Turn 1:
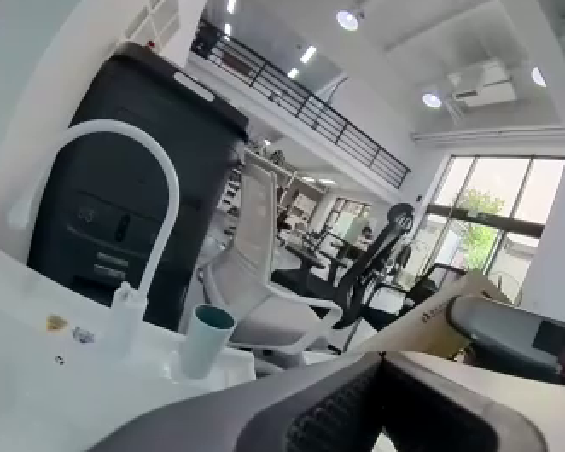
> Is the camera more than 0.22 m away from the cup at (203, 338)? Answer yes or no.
Yes
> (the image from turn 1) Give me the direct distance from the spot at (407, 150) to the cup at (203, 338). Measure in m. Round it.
Approximately 7.2 m
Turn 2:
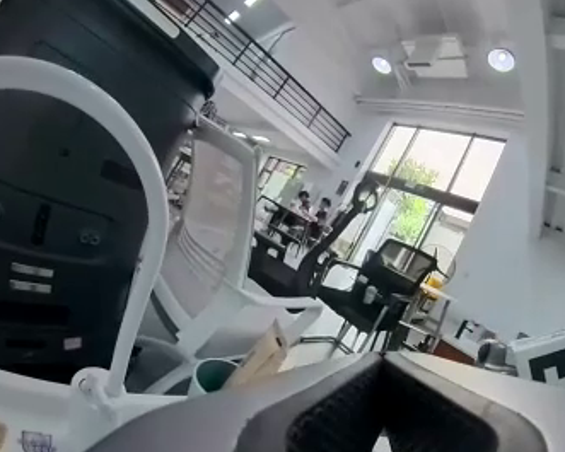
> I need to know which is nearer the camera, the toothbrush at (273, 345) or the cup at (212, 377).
The toothbrush
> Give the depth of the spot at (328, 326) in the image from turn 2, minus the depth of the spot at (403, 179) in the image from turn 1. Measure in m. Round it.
-3.9 m
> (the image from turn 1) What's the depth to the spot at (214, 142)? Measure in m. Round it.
Approximately 0.8 m
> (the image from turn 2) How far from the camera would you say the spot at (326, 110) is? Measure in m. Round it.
Approximately 6.2 m
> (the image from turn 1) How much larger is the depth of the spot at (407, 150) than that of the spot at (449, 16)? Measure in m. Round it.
Approximately 3.2 m
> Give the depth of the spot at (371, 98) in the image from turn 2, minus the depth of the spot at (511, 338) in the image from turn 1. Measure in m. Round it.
5.8 m
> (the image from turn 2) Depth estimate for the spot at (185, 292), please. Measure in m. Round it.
Approximately 0.7 m
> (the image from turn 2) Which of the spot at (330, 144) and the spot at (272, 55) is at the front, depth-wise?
The spot at (272, 55)
